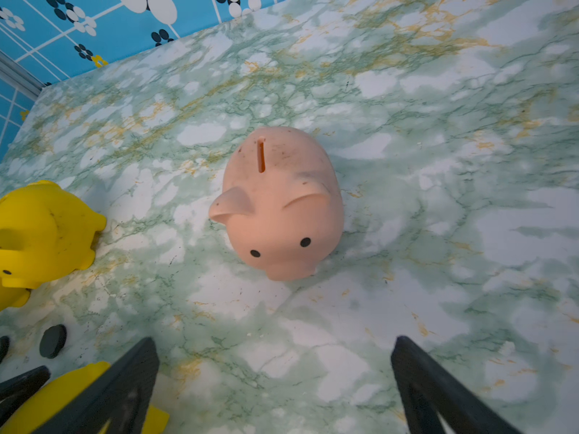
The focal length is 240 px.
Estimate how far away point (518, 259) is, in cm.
18.5
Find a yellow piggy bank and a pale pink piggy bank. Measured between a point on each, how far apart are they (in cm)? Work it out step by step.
Yellow piggy bank: at (31, 241), depth ≈ 26.9 cm
Pale pink piggy bank: at (277, 207), depth ≈ 15.5 cm
Difference in the image plane ≈ 27.1 cm
Depth difference = 26.9 - 15.5 = 11.4 cm
Distance = √(difference in the image plane² + depth difference²) = √(27.1² + 11.4²) = 29.4 cm
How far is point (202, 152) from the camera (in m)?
0.338
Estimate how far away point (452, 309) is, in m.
0.186
